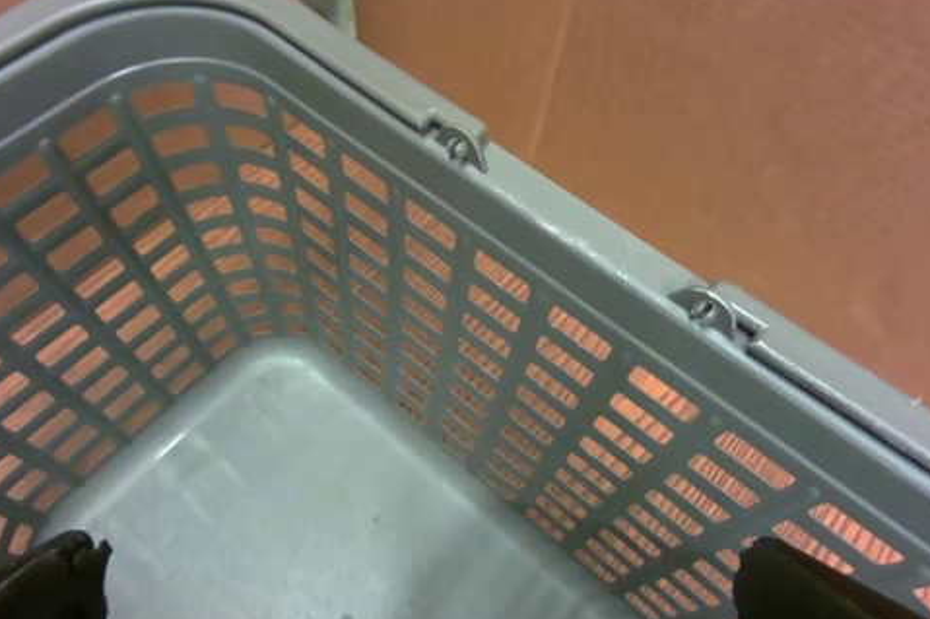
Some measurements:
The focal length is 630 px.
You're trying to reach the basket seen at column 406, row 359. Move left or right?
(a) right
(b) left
b
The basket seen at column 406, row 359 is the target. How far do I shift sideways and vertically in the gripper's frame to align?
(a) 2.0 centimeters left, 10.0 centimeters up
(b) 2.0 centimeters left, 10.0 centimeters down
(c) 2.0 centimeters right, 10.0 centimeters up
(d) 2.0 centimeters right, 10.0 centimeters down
b
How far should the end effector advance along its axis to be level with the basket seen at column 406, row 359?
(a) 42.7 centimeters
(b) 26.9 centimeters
b
